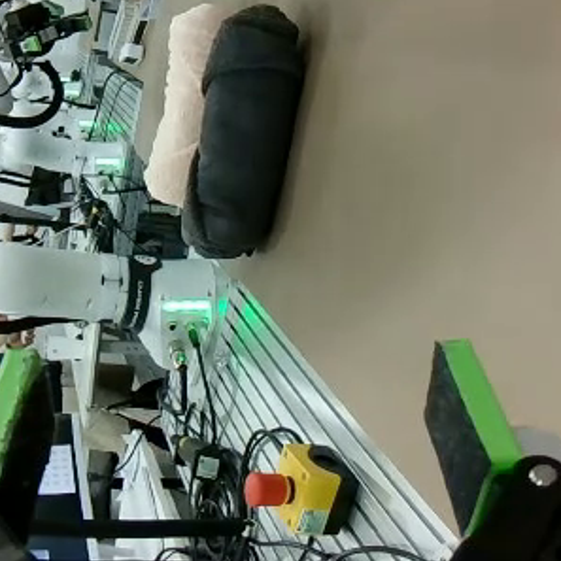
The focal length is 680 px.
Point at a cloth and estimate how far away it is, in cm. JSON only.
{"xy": [193, 31], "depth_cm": 69.7}
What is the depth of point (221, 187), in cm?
55.4
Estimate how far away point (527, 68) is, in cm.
31.6
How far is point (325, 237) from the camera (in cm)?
49.5
